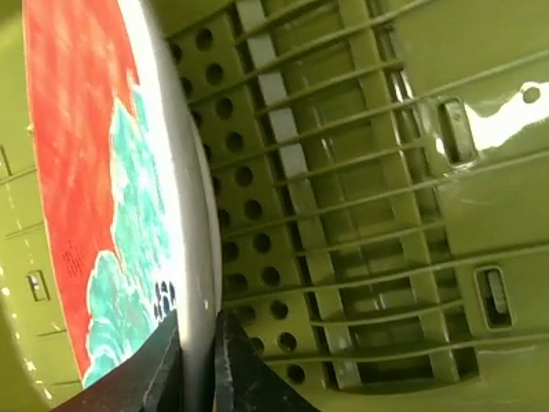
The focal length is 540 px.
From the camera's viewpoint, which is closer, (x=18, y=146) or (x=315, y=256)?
(x=315, y=256)

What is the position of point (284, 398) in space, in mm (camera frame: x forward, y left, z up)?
(86, -2, -32)

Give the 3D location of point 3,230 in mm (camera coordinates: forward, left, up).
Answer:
(308, 162, -14)

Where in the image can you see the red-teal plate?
(83,156)

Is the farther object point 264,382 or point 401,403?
point 401,403

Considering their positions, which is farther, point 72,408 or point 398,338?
point 398,338

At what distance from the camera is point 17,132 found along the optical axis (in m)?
0.297

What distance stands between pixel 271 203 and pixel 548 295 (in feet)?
0.377

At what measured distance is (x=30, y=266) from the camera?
305 millimetres

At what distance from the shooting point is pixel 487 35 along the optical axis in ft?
0.658

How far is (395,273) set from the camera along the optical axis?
22.4 cm

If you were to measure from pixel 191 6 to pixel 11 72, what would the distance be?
11.8 centimetres

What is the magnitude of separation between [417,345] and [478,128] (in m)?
0.088

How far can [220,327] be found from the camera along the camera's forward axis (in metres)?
0.117

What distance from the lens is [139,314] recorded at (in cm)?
17.5

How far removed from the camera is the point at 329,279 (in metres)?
0.239

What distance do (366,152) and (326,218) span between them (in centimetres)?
3.3

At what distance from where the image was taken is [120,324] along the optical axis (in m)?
0.196
